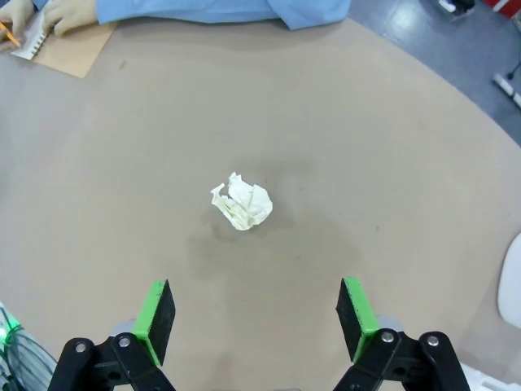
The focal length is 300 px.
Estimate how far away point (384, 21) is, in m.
1.200
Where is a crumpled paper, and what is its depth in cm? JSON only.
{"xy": [242, 204], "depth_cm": 28.2}
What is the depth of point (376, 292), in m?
0.294
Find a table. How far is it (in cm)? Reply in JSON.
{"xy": [366, 163], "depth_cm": 29.8}
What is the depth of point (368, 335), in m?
0.094
